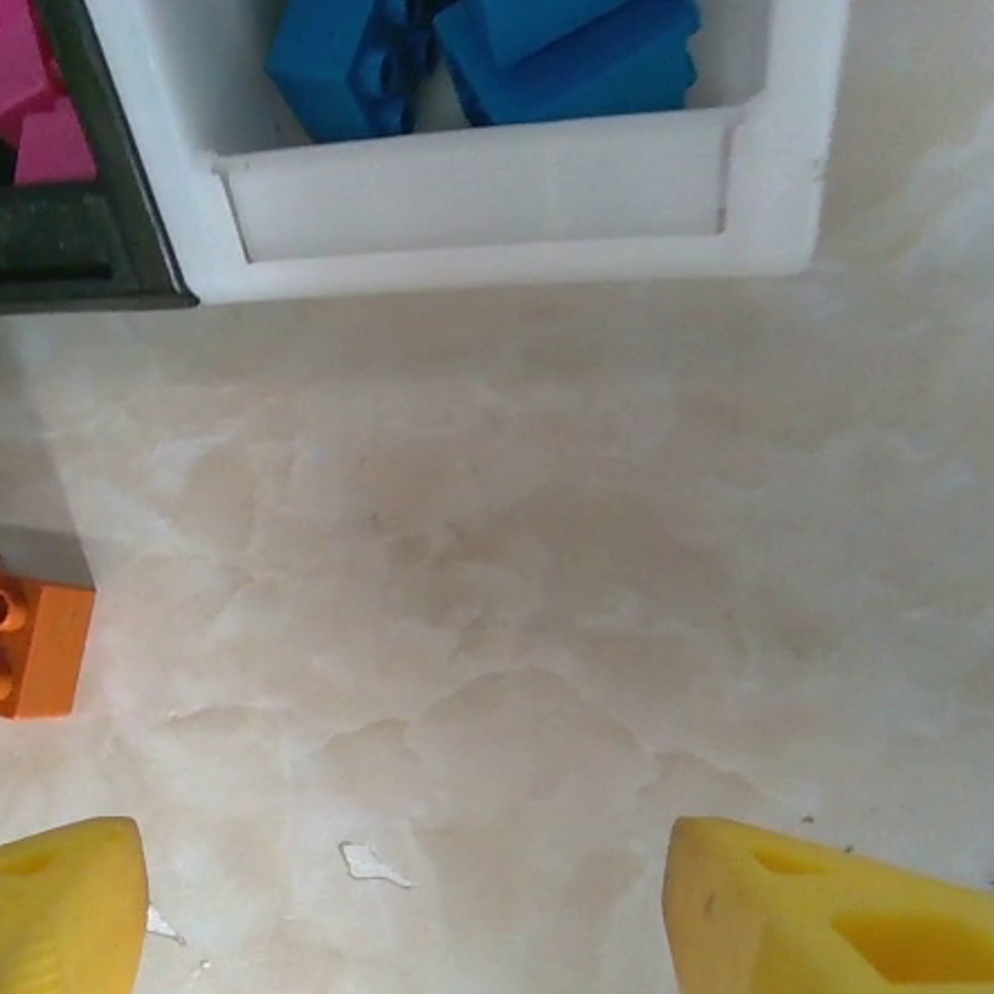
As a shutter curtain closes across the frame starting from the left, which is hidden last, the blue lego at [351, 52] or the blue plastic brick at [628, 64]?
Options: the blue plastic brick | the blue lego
the blue plastic brick
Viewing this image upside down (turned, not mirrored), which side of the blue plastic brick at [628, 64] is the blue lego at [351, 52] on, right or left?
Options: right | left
right
